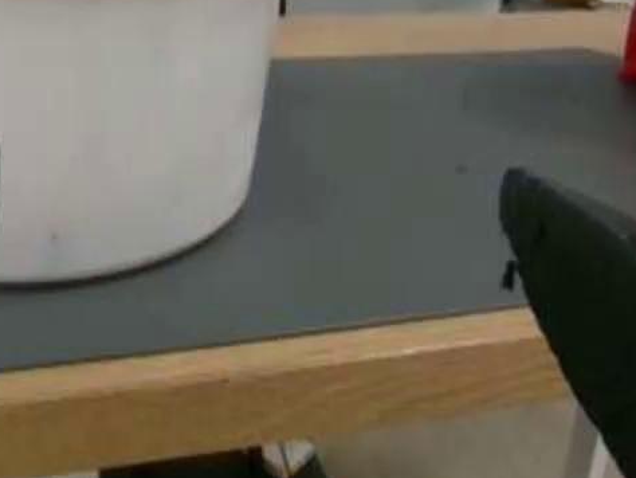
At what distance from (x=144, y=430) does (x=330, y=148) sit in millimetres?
230

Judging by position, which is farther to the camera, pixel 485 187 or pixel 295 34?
pixel 295 34

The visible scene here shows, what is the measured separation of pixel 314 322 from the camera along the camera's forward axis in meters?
0.267

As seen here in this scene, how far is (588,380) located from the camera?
0.373ft

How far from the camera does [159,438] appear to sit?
241 mm

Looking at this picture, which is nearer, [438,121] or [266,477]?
[438,121]

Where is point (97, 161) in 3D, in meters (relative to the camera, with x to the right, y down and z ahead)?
(-0.086, -0.023, 0.244)

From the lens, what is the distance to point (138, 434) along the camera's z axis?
0.238m

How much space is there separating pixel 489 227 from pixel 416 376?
4.20 inches

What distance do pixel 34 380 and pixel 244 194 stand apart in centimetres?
13.8

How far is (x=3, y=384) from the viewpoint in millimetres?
218

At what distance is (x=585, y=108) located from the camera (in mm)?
564

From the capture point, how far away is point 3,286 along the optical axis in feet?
0.833

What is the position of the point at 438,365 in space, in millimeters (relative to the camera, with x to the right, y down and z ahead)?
(46, 37, 275)

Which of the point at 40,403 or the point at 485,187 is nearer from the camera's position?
the point at 40,403

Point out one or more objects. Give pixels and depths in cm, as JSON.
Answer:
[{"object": "bowl", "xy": [35, 91], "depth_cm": 22.0}]

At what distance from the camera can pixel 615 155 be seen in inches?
18.44

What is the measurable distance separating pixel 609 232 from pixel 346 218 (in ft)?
0.794
